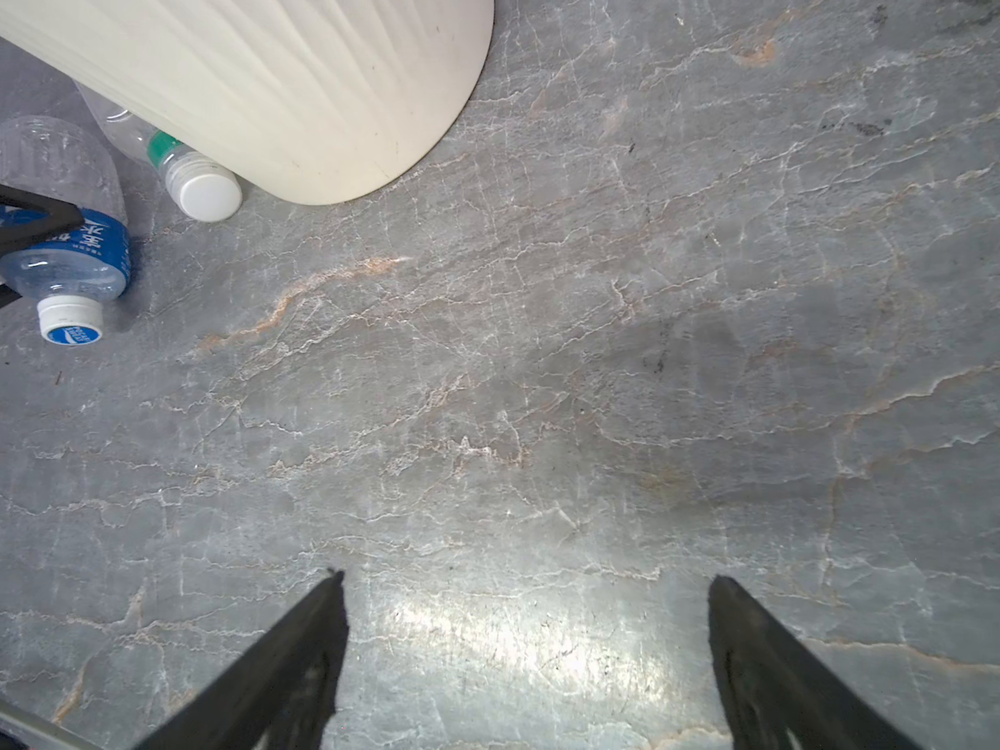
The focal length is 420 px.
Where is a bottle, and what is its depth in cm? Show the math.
Pixel: (71, 272)
Endpoints: (59, 119), (65, 343)
Size in the image = sqrt((65 - 59)**2 + (343 - 119)**2) = 224 px
True size ~ 16.1 cm
Depth = focal length * true size / size in the image = 420 * 16.1 / 224 = 30.2 cm
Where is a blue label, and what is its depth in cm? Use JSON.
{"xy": [71, 334], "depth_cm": 30.3}
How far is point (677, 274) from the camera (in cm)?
21.2
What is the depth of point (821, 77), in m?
0.209
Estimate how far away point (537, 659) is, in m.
0.198
